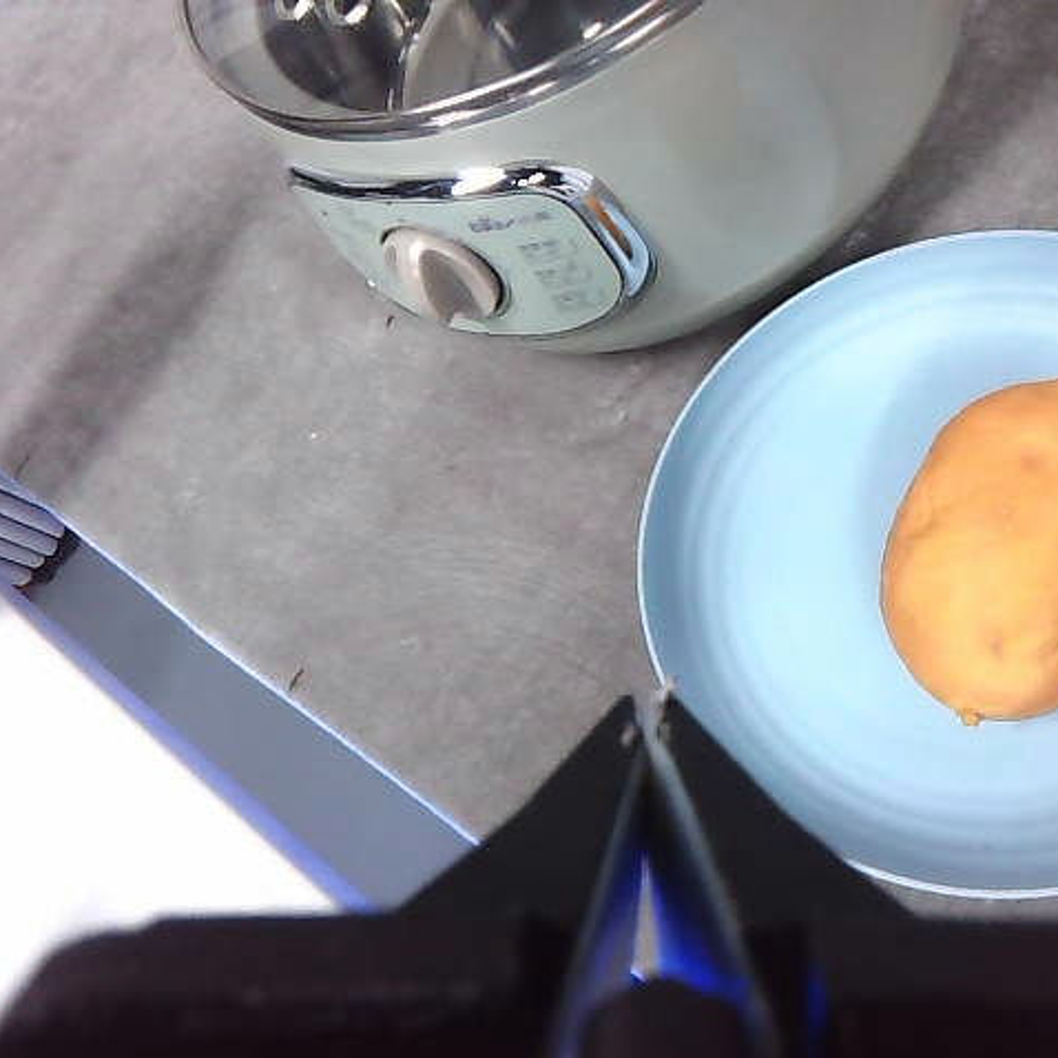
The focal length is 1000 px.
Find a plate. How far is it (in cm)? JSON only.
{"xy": [791, 459], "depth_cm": 33.7}
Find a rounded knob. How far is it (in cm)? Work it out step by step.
Position in the image: (445, 282)
Endpoints: (385, 258), (501, 302)
Size in the image = sqrt((501 - 385)^2 + (302 - 258)^2) = 124 px
Actual size ≈ 3.9 cm
Distance from the camera = focal length * actual size / size in the image = 1000 * 3.9 / 124 = 31.5 cm
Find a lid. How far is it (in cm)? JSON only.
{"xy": [333, 67], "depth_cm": 34.5}
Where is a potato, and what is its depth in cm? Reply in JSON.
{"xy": [1012, 543], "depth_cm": 24.6}
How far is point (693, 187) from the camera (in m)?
0.29
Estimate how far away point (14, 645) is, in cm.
43.8
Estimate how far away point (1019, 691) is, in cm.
25.1
